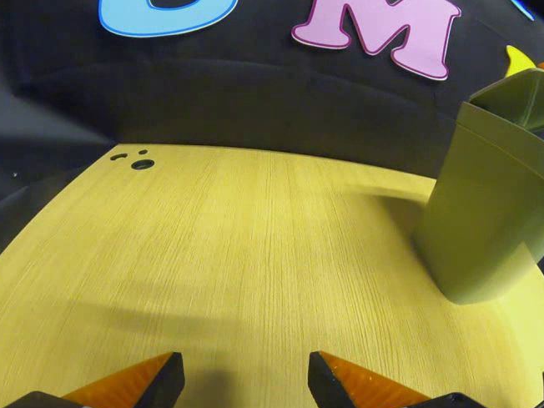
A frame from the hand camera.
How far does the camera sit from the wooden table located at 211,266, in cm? 32.6cm
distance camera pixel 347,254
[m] 0.382m
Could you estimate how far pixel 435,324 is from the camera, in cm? 27.9cm
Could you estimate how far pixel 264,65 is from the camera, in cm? 48.0cm
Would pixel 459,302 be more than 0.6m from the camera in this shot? no
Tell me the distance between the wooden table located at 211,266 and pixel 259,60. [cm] 45.3cm
